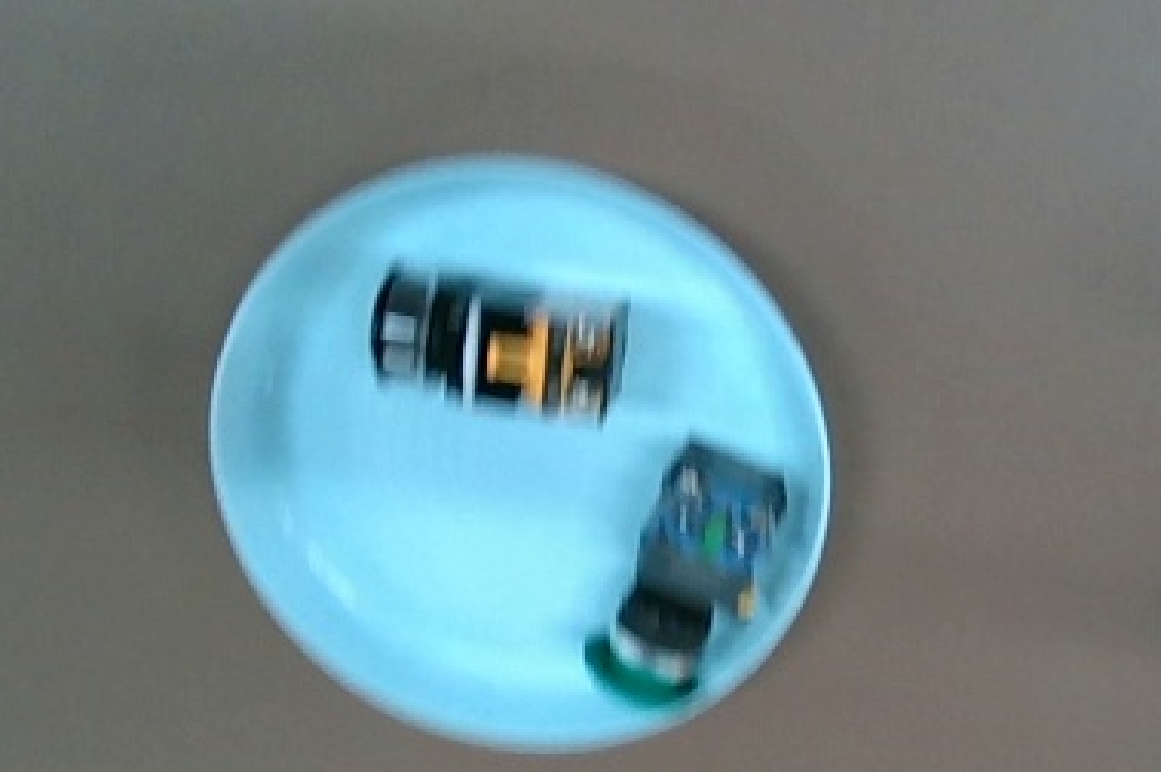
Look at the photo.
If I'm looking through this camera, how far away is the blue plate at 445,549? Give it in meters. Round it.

approximately 0.38 m

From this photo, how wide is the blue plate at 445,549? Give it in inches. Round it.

approximately 7 in

